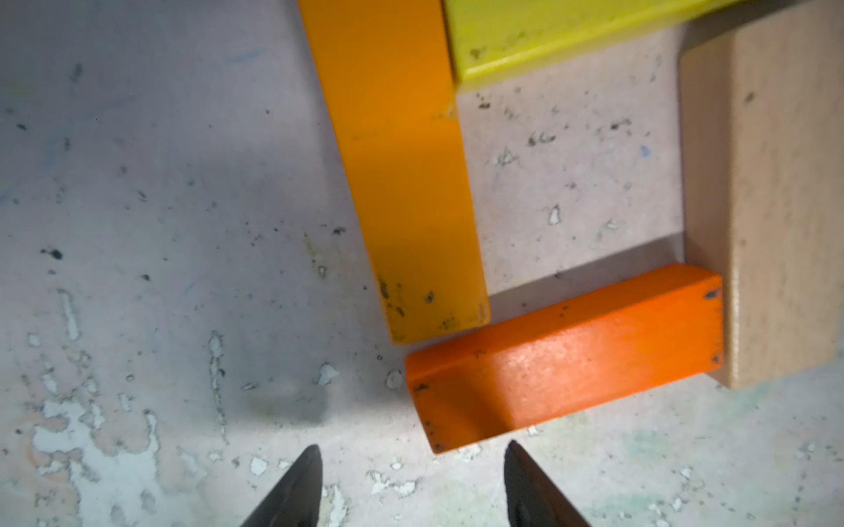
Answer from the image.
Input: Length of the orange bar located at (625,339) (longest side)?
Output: 0.089 m
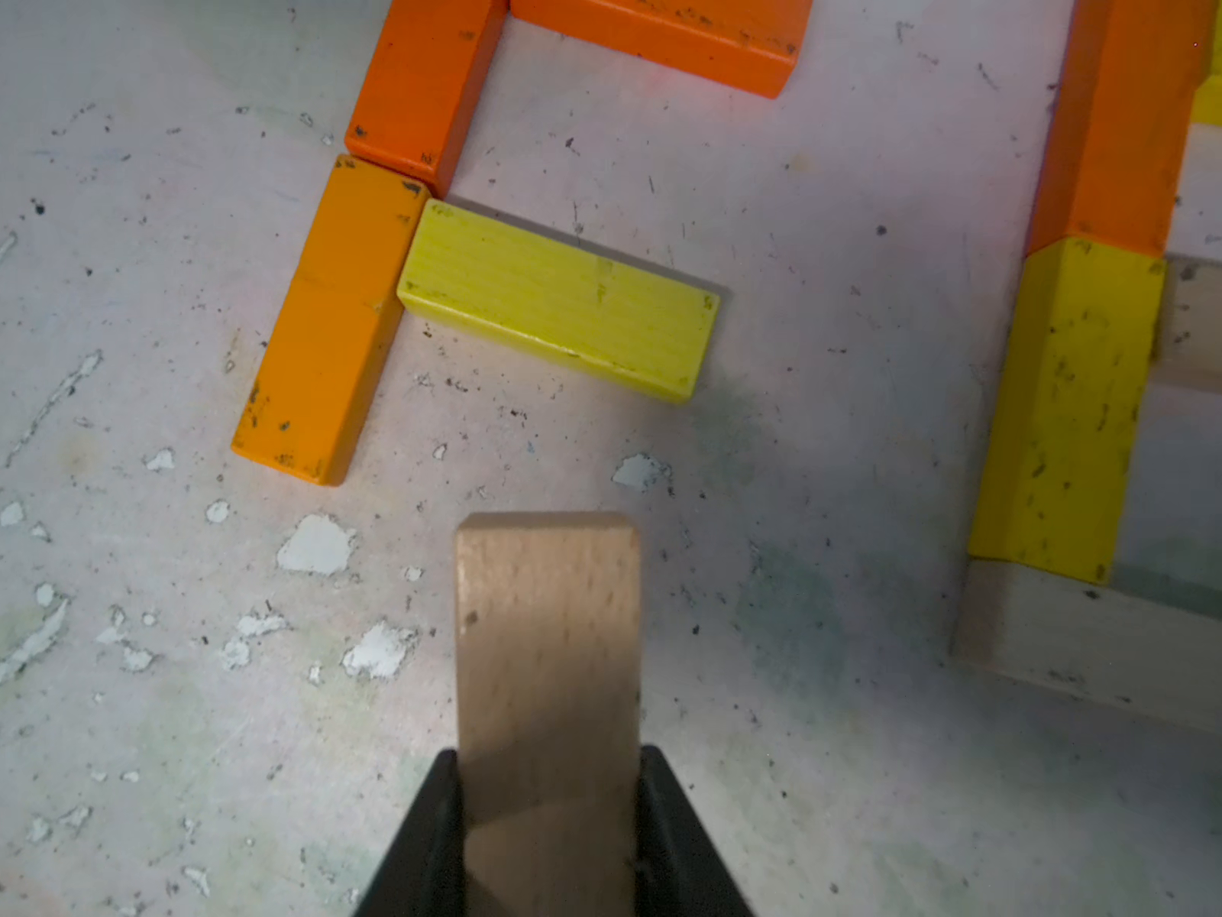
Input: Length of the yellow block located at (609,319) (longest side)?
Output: 0.089 m
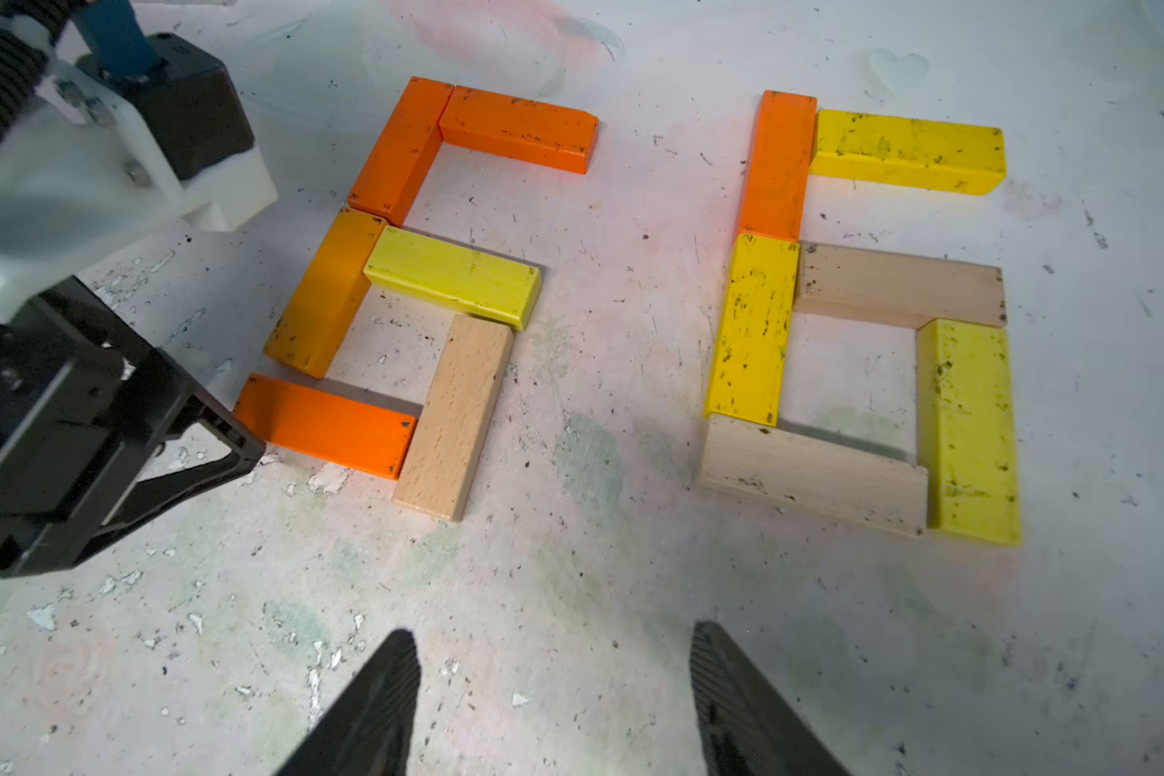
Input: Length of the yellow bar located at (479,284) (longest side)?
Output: 0.092 m
